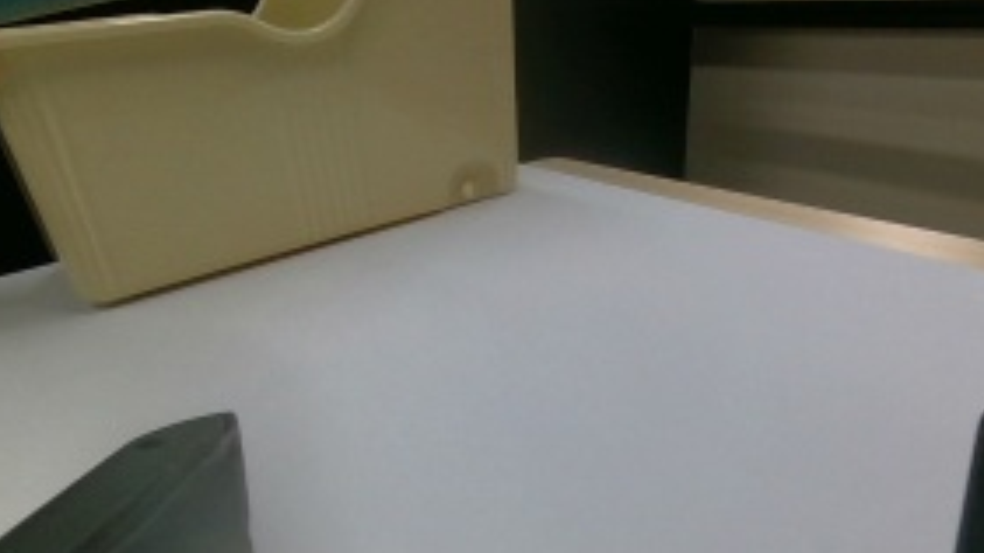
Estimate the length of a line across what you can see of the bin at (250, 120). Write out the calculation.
Physical size: about 32.5 cm
Edges: (17, 171), (513, 76)
Apparent size = sqrt((513 - 17)^2 + (171 - 76)^2) = 505 px
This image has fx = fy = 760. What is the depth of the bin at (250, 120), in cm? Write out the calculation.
Depth = focal length * physical size / apparent size = 760 * 32.5 / 505 = 48.9 cm
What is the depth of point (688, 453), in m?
0.28
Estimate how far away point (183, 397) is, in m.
0.36
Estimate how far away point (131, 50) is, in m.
0.41
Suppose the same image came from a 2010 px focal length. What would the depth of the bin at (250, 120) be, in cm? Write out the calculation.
Depth = focal length * physical size / apparent size = 2010 * 32.5 / 505 = 129.4 cm
